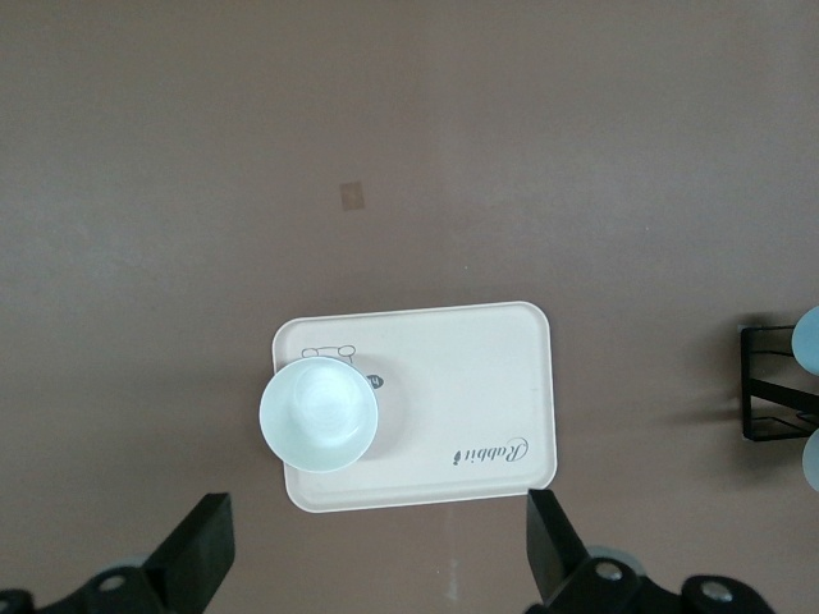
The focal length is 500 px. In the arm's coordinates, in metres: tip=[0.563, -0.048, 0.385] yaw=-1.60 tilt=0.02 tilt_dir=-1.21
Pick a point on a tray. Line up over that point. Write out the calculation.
Tray: at (486, 385)
Spot straight below the gripper: (399, 340)
Gap right in the picture ≈ 0.098 m
Gap up in the picture ≈ -0.053 m
Picture right, in the arm's axes = (cos(yaw), sin(yaw)) = (cos(-1.60), sin(-1.60)) = (-0.029, -1.000)
Picture up, in the arm's axes = (-sin(yaw), cos(yaw)) = (1.000, -0.029)
Move = gap right × picture right + gap up × picture up = 0.098 × (-0.029, -1.000) + (-0.053) × (1.000, -0.029) = (-0.056, -0.096) m
Goal = tip + move = (0.563, -0.048) + (-0.056, -0.096) = (0.507, -0.144) m
Distance to move = √((-0.056)² + (-0.096)²) = 0.111 m
Lined up before the move (within 0.02 m)? 0.111 ≥ 0.02, so no
